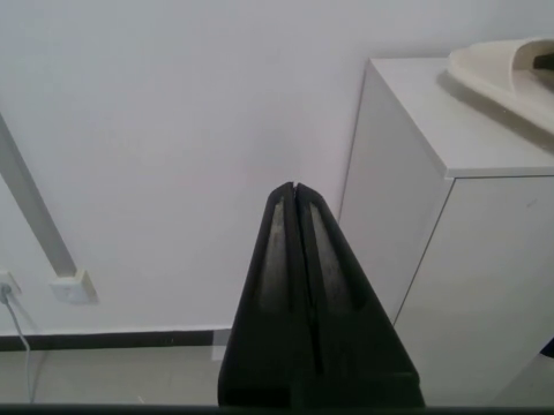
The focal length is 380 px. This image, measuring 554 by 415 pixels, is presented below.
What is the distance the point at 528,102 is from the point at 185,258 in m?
0.71

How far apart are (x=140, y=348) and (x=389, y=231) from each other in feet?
2.86

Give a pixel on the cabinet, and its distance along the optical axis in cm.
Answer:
(496, 277), 49.0 cm

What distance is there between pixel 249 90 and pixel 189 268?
1.526 ft

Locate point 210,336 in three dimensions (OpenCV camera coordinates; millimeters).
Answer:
(-193, 371, 1078)

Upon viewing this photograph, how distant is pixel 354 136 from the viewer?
69.9cm

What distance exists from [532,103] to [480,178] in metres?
0.12

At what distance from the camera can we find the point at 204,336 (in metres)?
1.08

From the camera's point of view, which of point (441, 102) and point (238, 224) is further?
point (238, 224)

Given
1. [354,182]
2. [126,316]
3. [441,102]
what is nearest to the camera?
[441,102]

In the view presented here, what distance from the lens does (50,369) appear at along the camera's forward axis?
1036mm

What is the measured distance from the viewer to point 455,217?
0.41 metres

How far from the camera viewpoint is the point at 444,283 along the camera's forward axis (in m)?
0.48

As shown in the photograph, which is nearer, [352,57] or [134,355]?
[352,57]

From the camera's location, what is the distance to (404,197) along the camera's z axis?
48.3cm

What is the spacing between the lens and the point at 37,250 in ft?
2.69

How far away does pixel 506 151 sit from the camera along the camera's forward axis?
398mm

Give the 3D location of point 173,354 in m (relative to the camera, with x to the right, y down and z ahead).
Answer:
(-0.303, 0.429, 1.083)
